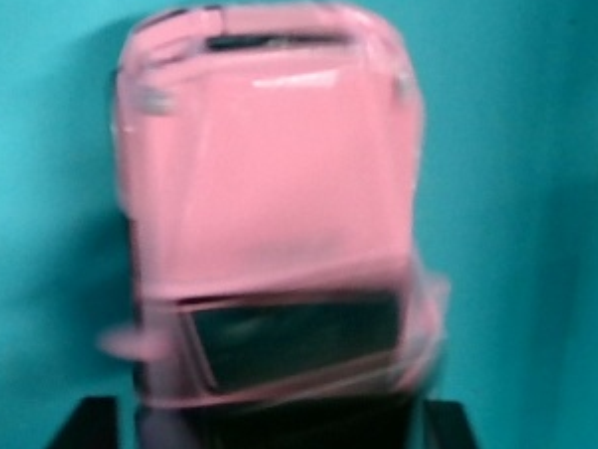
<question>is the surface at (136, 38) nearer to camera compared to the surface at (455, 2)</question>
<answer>Yes</answer>
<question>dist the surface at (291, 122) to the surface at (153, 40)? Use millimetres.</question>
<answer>26</answer>
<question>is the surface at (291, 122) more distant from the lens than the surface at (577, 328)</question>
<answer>No</answer>
